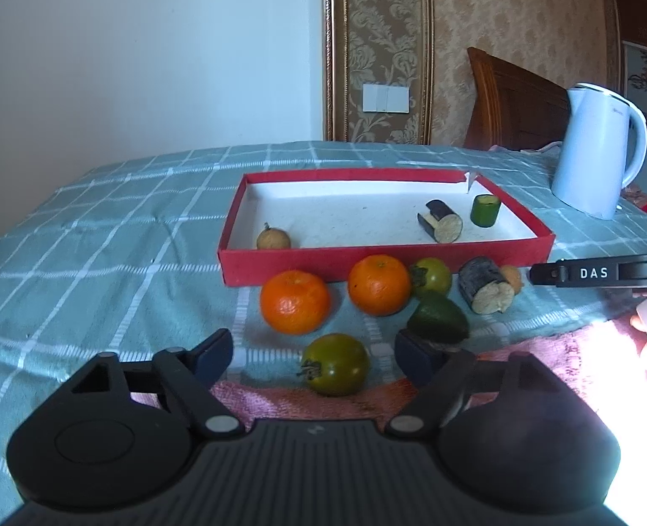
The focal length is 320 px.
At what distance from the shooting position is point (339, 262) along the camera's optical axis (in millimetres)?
230

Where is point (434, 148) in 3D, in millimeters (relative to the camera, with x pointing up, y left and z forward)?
(269, -263, 681)

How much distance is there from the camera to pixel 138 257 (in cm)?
27.3

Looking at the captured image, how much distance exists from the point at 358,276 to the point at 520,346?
4.62 inches

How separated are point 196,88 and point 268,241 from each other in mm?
757

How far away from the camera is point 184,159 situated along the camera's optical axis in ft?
1.923

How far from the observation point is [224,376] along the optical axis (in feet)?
0.551

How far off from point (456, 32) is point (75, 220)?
1309 mm

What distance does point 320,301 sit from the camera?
19.1cm

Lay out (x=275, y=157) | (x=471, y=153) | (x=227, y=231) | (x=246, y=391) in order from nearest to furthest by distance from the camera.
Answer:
1. (x=246, y=391)
2. (x=227, y=231)
3. (x=275, y=157)
4. (x=471, y=153)

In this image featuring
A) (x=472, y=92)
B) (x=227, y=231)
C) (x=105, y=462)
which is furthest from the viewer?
(x=472, y=92)

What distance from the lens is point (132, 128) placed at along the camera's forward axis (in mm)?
732

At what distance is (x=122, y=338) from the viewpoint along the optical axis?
18.5cm

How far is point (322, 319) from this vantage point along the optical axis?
19.4 centimetres

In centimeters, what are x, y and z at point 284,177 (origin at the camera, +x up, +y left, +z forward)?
(10.7, 4.8, 38.0)

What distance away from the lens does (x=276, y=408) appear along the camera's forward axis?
13.3 centimetres

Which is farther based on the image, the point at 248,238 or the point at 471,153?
the point at 471,153

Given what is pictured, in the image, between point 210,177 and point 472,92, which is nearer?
point 210,177

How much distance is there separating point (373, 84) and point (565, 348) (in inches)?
35.96

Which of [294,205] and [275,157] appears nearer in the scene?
[294,205]

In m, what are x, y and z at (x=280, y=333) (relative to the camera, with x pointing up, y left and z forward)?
(-0.046, 0.028, 0.199)

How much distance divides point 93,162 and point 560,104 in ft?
6.936

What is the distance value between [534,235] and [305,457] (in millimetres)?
337
